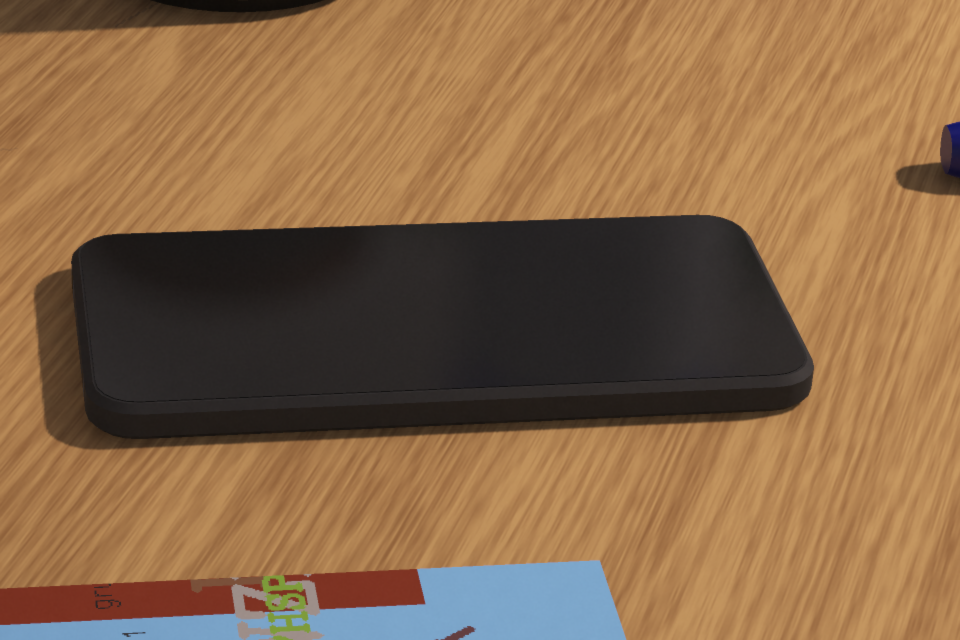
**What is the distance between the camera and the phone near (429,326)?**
23.7 in

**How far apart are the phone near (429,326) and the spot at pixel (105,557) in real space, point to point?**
3.7 in

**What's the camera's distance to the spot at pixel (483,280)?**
24.4 in

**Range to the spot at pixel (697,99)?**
28.2 in

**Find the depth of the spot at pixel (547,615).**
19.9 in

